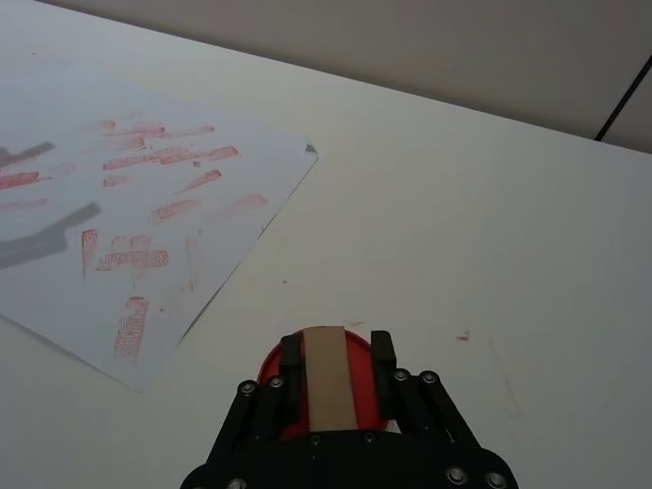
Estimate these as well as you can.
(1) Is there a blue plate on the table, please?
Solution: No, there isn't.
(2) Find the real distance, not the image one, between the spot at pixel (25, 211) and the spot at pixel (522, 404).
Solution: approx. 13 inches
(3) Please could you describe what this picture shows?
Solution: A black gripper holds a tan block over a round red object on a white surface, with a sheet of paper covered in red marks to the left.
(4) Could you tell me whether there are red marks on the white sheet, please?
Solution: Yes, there are.
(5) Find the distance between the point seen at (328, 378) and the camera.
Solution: approx. 6 inches
